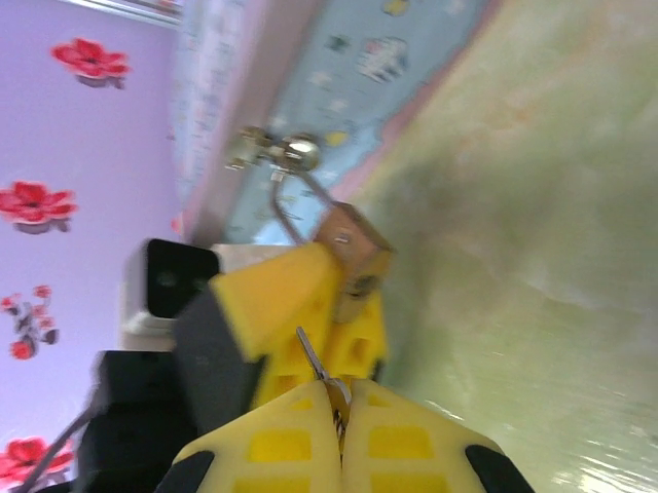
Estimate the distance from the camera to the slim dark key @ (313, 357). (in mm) About 118 mm
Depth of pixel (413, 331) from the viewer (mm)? About 164 mm
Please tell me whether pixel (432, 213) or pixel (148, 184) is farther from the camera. Pixel (148, 184)
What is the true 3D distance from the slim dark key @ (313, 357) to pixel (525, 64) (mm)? About 109 mm
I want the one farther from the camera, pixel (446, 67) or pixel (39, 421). Pixel (39, 421)
